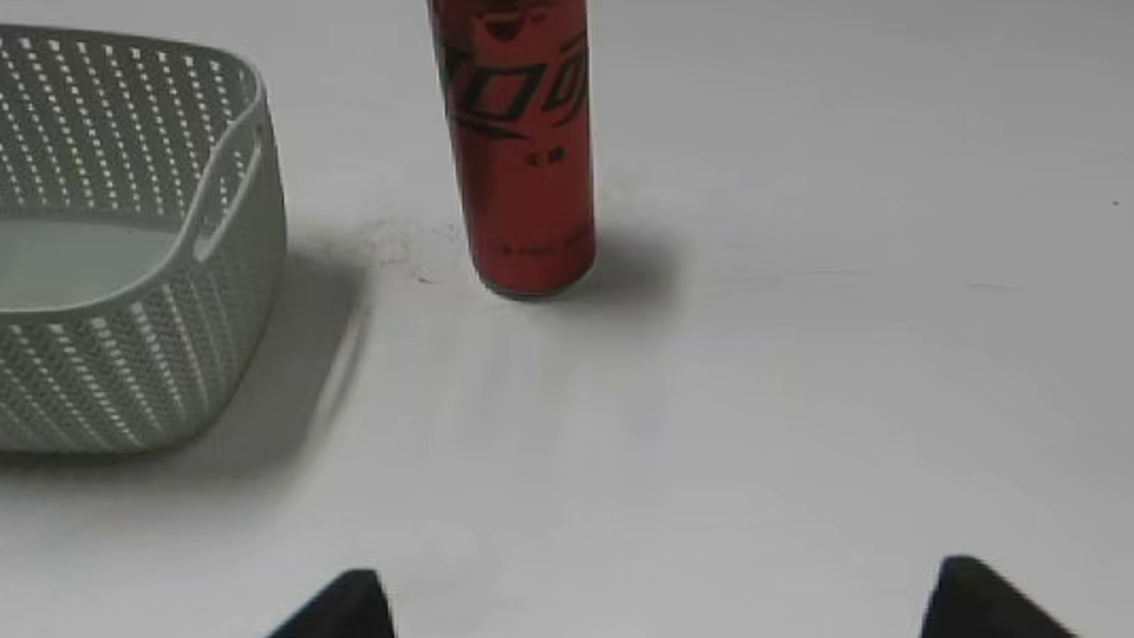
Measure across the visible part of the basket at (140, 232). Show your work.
Actual size ≈ 16.3 cm
Edge pixels: (138, 39), (138, 450)
Size in pixels = 450 - 39 = 411 px
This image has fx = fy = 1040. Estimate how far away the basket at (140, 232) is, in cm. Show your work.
Distance from the camera = focal length · actual size / size in pixels = 1040 · 16.3 / 411 = 41.2 cm
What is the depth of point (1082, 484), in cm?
38.3
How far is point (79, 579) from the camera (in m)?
0.353
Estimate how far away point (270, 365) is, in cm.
41.3
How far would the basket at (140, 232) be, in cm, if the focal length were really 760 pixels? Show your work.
Distance from the camera = focal length · actual size / size in pixels = 760 · 16.3 / 411 = 30.1 cm
